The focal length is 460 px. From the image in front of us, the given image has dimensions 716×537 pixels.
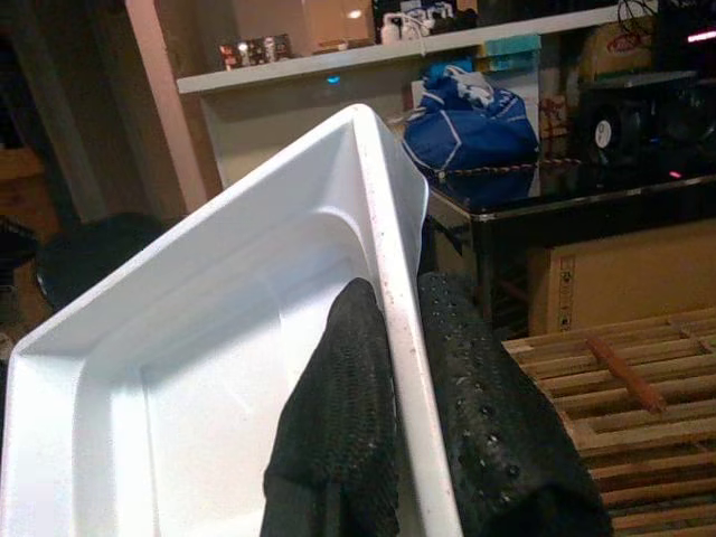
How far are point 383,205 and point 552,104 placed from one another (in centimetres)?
131.8

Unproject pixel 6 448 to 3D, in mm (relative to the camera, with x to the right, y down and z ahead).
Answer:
(-122, 62, 154)

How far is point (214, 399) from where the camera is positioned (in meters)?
0.168

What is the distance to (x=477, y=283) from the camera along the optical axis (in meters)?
0.730

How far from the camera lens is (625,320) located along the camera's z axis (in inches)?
30.59

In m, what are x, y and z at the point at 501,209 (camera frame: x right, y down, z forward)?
(0.215, -0.087, 0.690)

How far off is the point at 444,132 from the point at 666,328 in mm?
566

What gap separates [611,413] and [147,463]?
1.854ft

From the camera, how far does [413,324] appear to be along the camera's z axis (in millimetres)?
74

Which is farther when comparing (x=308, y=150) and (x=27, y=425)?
(x=27, y=425)

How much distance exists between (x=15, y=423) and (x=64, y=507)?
0.036 meters

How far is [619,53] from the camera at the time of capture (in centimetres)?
108.4

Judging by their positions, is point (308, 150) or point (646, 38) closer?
point (308, 150)

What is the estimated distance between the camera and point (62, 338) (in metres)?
0.163

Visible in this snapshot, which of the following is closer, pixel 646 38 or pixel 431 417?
pixel 431 417

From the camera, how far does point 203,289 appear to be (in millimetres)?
150

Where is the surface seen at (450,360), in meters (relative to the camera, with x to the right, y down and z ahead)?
(0.013, 0.014, 0.067)

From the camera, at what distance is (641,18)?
3.460 feet

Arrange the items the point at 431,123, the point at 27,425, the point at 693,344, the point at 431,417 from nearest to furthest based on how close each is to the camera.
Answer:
the point at 431,417
the point at 27,425
the point at 693,344
the point at 431,123

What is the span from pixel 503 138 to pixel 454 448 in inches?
39.61

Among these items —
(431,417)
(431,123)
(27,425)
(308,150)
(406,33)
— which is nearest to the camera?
(431,417)

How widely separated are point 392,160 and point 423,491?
0.064m

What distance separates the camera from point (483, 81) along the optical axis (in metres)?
1.050
